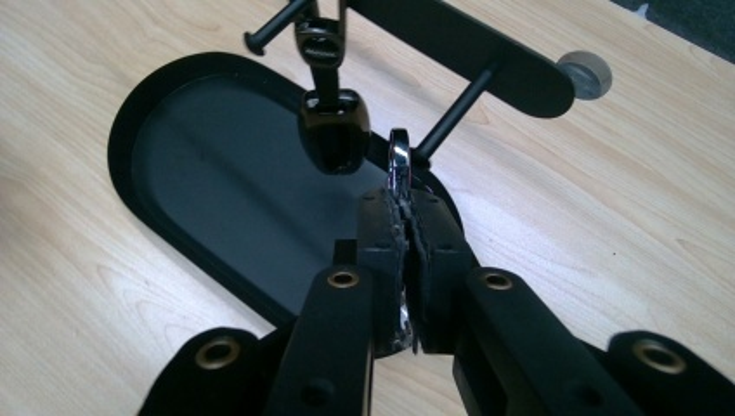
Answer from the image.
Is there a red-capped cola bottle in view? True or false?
False
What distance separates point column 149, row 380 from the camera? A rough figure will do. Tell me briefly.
In camera coordinates, point column 149, row 380 has a depth of 0.27 m.
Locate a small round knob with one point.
column 581, row 71
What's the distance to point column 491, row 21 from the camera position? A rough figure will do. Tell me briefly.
The z-distance from the camera to point column 491, row 21 is 0.35 m.
